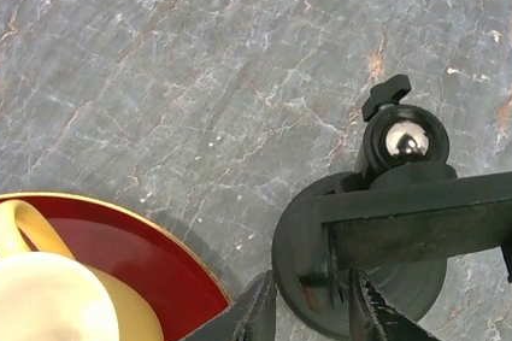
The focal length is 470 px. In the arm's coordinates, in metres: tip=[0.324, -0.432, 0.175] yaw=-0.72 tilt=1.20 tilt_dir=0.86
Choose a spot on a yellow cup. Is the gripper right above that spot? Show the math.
Yellow cup: pixel (12, 217)
Going straight down, the gripper lands at: (312, 283)
Error right in the picture ≈ -0.142 m
Error up in the picture ≈ 0.043 m
Picture right, in the arm's axes = (cos(yaw), sin(yaw)) = (cos(-0.72), sin(-0.72)) = (0.752, -0.659)
Picture up, in the arm's axes = (-sin(yaw), cos(yaw)) = (0.659, 0.752)
Move = error right · picture right + error up · picture up = -0.142 · (0.752, -0.659) + 0.043 · (0.659, 0.752) = (-0.078, 0.126) m
Goal = tip + move = (0.324, -0.432) + (-0.078, 0.126) = (0.246, -0.306) m
Length of the move = √((-0.078)² + 0.126²) = 0.148 m
Lined up (within 0.02 m)? 0.148 ≥ 0.02, so no
